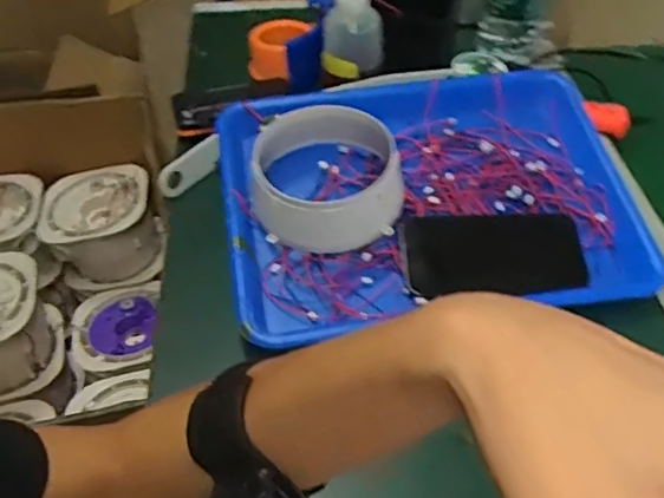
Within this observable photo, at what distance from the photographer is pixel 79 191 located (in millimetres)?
901

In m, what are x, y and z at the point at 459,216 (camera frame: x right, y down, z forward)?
(0.106, -0.027, 0.549)

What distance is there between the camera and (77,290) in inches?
34.67

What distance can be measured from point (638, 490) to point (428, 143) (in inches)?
17.97

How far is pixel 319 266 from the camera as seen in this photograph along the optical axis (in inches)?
21.14

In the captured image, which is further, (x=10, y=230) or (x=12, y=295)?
(x=10, y=230)

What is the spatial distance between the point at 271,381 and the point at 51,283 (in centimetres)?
67.4

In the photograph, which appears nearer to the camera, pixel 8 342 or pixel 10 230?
pixel 8 342

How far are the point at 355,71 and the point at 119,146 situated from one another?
373 mm

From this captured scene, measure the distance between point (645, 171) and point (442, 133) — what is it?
0.47 meters

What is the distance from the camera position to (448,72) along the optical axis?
64.9 centimetres

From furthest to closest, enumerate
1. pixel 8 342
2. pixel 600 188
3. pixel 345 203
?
pixel 8 342, pixel 600 188, pixel 345 203

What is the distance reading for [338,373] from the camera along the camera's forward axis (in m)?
0.25

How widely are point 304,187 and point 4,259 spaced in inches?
16.38

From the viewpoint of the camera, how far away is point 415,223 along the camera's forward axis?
549mm

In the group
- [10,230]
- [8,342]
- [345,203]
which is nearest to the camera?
[345,203]

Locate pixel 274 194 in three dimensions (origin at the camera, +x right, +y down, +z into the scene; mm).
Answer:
(-43, -42, 499)

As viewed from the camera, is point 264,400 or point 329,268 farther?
point 329,268

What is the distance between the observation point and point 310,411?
0.26 metres

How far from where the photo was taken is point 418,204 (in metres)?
0.55

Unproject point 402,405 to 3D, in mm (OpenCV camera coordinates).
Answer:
(26, 59, 247)

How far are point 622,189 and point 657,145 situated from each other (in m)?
0.40

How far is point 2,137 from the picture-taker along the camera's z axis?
33.27 inches
